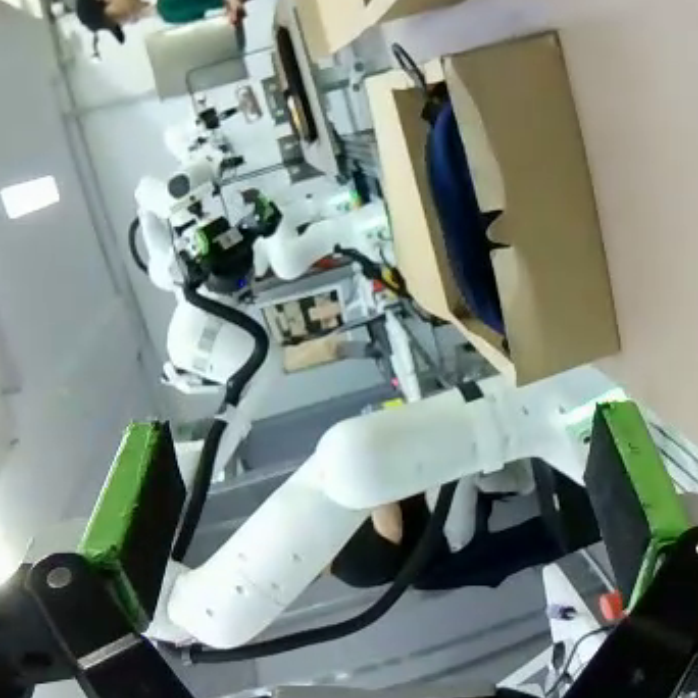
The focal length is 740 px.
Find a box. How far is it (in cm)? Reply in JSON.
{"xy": [511, 92], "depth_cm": 47.6}
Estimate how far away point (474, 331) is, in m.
0.627
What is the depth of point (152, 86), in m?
6.040
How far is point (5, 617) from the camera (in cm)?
9.1
